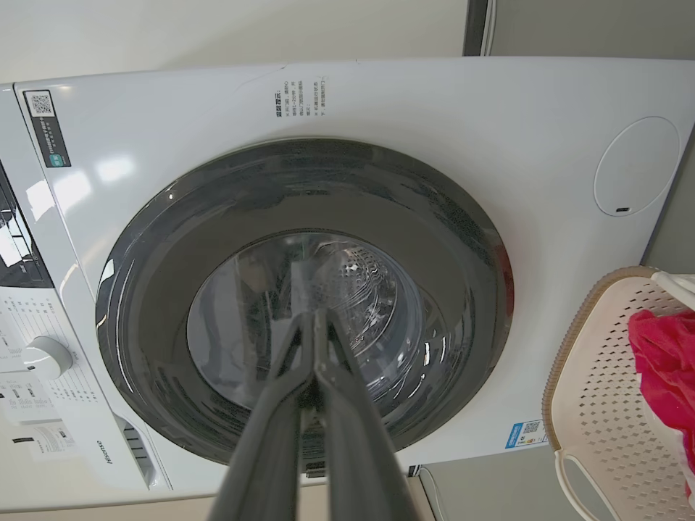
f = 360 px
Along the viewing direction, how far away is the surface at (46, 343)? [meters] 0.374
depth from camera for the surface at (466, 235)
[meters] 0.346
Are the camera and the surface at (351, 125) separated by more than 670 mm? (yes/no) No
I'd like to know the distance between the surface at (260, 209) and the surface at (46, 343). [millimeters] 322
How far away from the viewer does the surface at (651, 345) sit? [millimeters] 389
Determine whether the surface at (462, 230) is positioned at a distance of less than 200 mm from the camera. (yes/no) No
